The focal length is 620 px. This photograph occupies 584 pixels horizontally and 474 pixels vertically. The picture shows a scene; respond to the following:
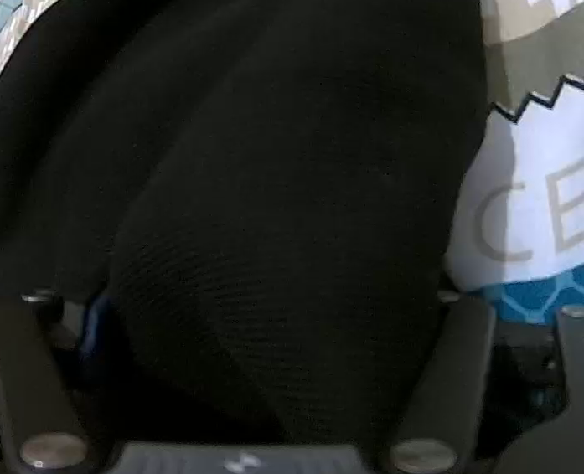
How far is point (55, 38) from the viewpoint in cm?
16.2

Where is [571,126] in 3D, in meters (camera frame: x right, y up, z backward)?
(0.061, 0.022, -0.125)

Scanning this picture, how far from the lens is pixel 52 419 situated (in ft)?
0.210

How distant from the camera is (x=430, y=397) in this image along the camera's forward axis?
73mm

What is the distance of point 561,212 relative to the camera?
0.124 m

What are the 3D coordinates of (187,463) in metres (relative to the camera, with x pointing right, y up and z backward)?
(-0.010, -0.023, -0.059)

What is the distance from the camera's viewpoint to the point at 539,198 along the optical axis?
129mm

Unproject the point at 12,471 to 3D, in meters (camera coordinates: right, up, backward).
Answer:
(-0.028, -0.025, -0.057)

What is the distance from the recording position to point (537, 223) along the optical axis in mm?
128

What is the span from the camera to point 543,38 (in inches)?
5.24

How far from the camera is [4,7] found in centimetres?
47.2

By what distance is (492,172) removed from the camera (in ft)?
0.453
